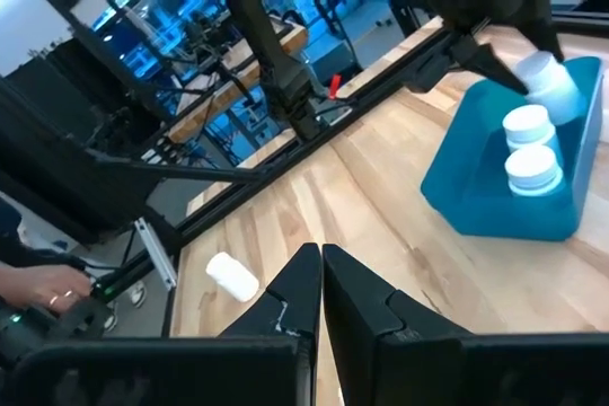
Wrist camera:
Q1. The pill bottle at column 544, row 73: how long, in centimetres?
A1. 7.3 cm

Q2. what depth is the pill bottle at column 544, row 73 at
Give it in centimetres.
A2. 33.7 cm

